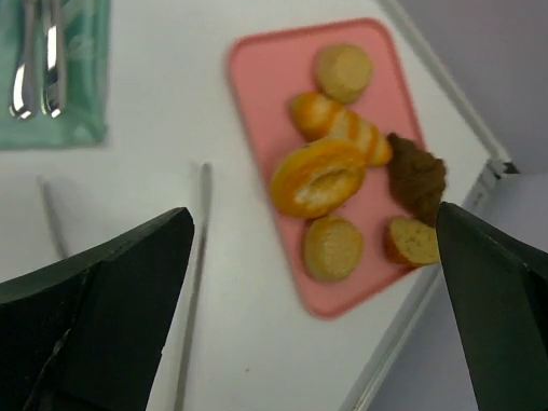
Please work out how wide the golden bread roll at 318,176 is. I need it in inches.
~3.8 in
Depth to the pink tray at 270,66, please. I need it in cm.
~45.0 cm
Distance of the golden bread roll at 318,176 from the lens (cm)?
~39.9 cm
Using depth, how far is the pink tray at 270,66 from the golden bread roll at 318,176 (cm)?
~13.5 cm
